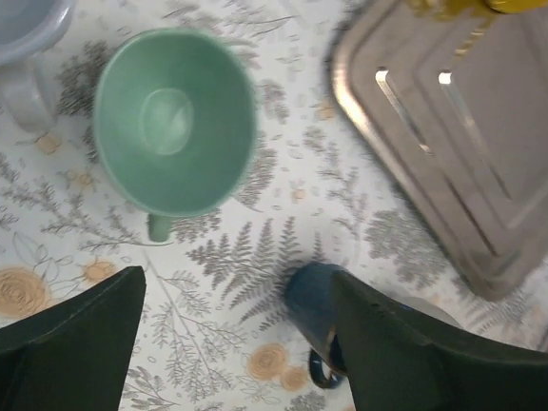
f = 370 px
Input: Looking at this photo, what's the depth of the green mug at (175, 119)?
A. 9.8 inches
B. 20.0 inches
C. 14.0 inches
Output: A.
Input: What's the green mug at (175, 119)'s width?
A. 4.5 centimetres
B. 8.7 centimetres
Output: B.
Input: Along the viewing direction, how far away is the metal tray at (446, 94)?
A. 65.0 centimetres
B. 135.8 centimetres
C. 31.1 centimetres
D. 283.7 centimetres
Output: C.
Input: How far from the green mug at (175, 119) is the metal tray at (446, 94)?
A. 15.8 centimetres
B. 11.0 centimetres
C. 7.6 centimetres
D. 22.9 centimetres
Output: D.
